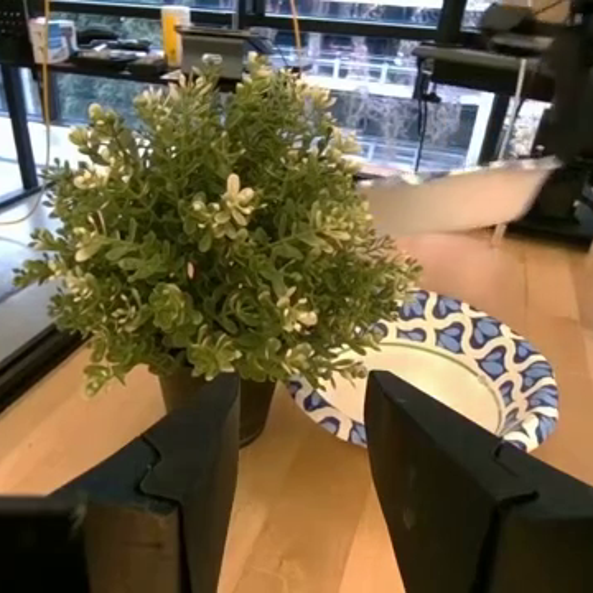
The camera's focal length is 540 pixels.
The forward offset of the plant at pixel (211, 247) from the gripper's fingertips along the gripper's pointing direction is 13.0 centimetres.
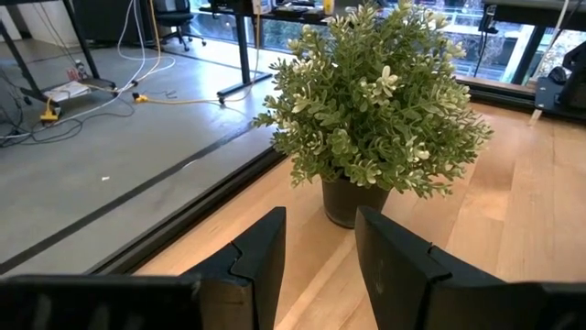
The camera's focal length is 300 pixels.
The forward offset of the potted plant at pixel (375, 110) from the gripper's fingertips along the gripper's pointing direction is 12.8 centimetres.
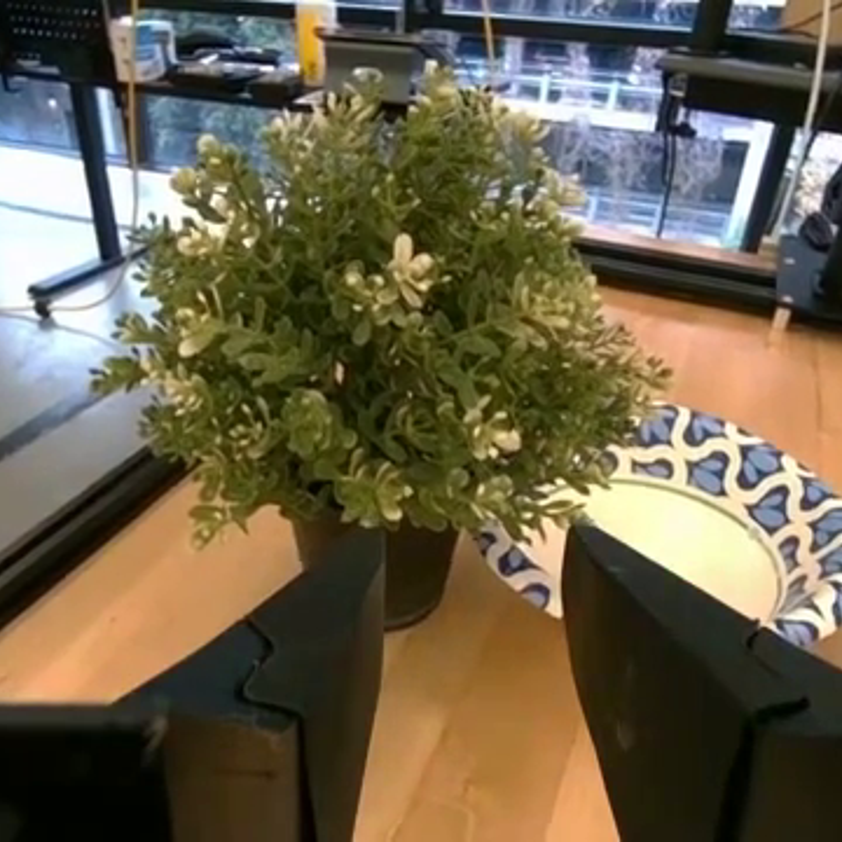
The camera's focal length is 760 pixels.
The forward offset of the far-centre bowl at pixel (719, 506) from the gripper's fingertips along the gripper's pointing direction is 28.8 centimetres.
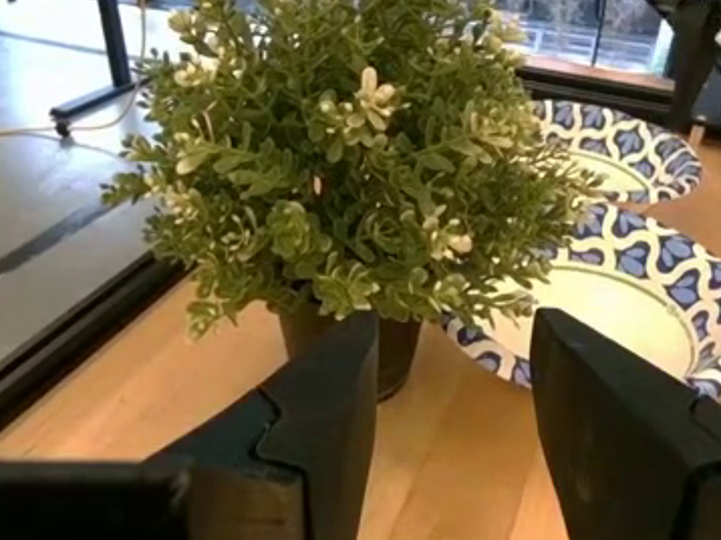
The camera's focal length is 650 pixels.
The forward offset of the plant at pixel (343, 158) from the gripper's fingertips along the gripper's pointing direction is 13.0 centimetres.
